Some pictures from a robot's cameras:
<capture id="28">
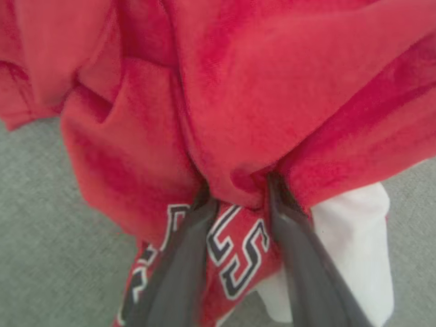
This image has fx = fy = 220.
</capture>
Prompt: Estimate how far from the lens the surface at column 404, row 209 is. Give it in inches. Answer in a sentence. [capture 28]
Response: The distance from the camera to the surface at column 404, row 209 is 3.9 in.

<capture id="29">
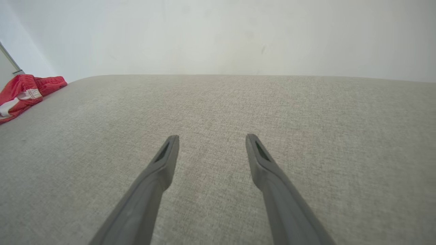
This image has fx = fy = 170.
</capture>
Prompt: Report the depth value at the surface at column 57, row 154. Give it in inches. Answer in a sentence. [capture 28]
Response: Relative to the camera, the surface at column 57, row 154 sits at a depth of 3.1 in.

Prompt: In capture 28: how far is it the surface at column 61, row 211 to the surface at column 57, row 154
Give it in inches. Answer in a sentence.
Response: Measured in 3D, the distance from the surface at column 61, row 211 to the surface at column 57, row 154 is 0.8 in.

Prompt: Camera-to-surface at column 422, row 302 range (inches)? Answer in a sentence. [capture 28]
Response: Along the camera's viewing axis, the surface at column 422, row 302 is 3.7 in out.

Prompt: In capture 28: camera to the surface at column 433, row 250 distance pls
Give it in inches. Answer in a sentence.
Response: The distance between the camera and the surface at column 433, row 250 comes out to 3.9 in.

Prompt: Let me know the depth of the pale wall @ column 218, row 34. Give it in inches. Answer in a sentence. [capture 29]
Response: In camera coordinates, the pale wall @ column 218, row 34 has a depth of 16.7 in.

